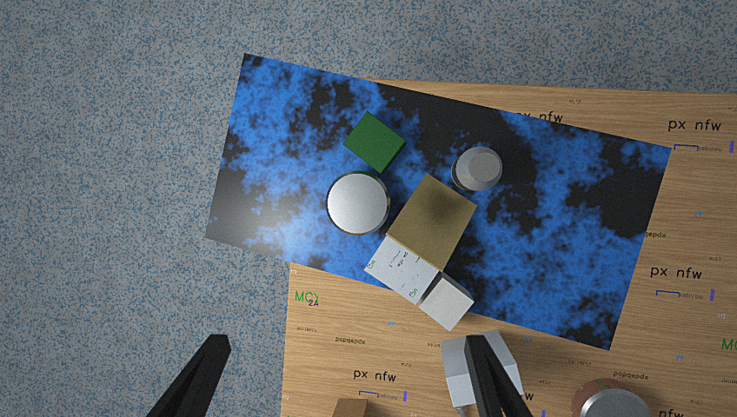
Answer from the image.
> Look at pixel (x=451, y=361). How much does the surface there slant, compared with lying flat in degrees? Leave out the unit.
90
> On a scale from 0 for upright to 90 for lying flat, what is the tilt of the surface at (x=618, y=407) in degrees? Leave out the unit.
90
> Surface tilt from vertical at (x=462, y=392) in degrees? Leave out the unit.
90
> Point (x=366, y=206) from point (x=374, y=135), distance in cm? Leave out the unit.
9.1
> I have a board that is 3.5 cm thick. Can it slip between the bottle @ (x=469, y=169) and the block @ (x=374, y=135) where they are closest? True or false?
true
